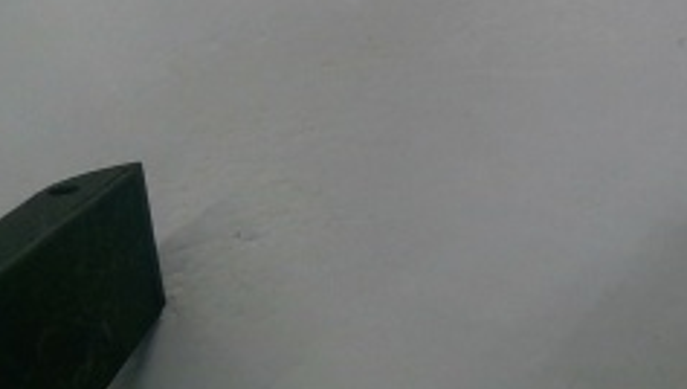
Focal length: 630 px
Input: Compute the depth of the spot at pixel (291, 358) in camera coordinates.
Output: about 9.5 cm
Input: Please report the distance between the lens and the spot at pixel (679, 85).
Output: about 10.8 cm
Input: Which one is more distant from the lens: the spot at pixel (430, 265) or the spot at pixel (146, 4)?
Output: the spot at pixel (146, 4)
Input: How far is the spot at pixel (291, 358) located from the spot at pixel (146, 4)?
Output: about 7.4 cm
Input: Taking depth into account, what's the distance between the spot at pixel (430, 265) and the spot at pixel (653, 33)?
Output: about 6.3 cm
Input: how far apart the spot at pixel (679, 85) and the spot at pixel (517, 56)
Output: about 3.0 cm
